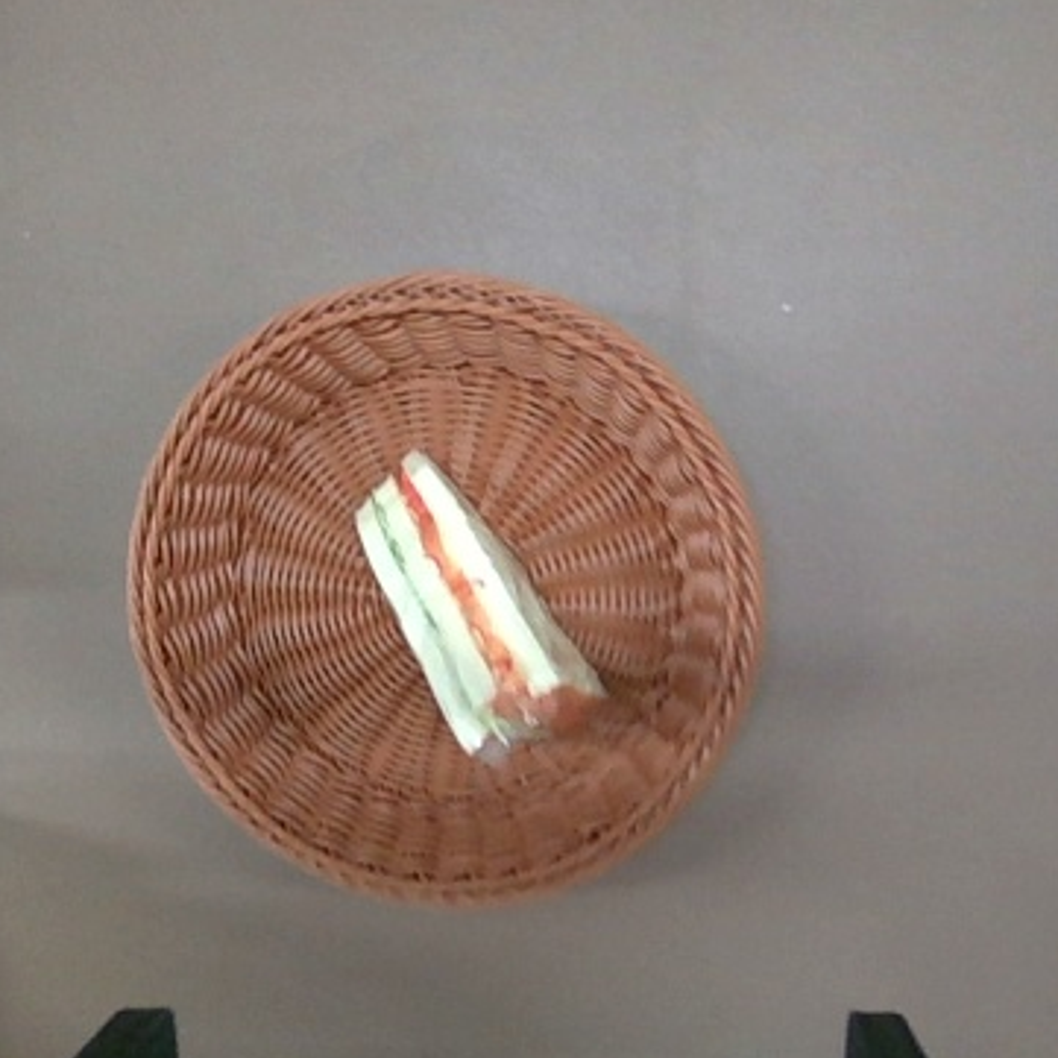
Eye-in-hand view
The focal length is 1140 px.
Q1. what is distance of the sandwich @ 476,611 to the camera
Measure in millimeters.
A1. 480 millimeters

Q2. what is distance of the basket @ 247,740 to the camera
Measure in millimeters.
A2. 562 millimeters

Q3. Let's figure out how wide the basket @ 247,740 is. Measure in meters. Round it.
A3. 0.29 meters

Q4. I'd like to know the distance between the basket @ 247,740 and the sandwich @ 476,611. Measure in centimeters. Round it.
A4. 16 centimeters

